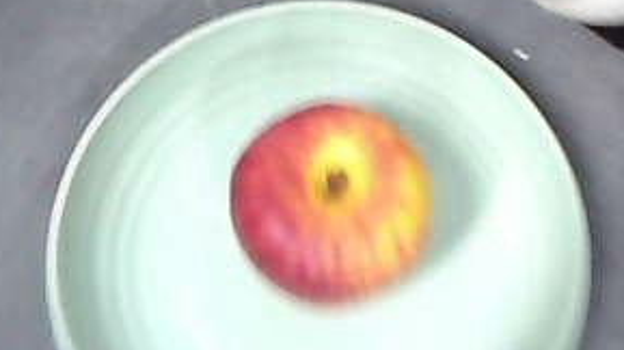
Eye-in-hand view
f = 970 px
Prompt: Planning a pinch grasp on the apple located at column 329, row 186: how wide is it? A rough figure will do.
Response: I'd put it at 7 centimeters.

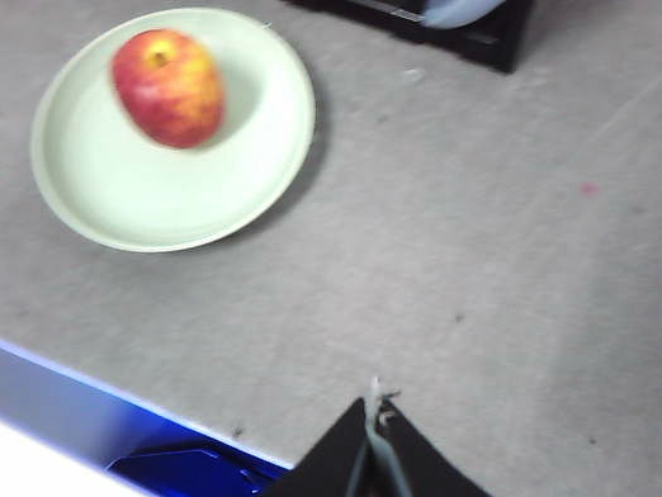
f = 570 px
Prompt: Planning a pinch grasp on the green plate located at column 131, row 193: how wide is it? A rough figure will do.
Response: I'd put it at 20 centimeters.

